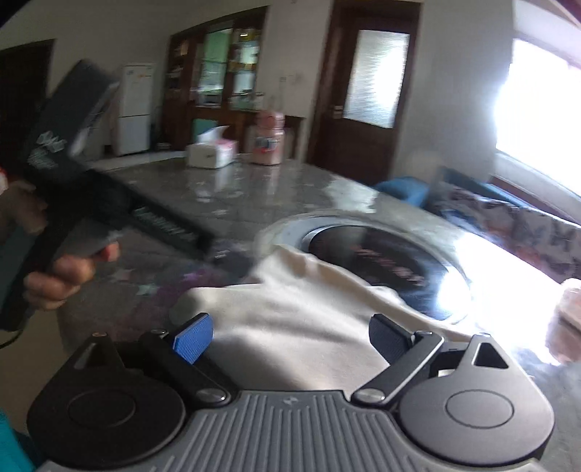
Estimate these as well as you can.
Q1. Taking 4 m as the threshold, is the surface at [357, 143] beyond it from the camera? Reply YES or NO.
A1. NO

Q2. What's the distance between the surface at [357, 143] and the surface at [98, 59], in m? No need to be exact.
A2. 3.9 m

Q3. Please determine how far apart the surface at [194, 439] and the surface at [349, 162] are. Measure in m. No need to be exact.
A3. 2.6 m

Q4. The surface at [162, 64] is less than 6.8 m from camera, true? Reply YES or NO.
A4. YES

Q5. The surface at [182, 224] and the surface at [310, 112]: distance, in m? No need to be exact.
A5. 2.5 m

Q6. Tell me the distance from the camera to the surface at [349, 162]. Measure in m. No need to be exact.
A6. 2.4 m

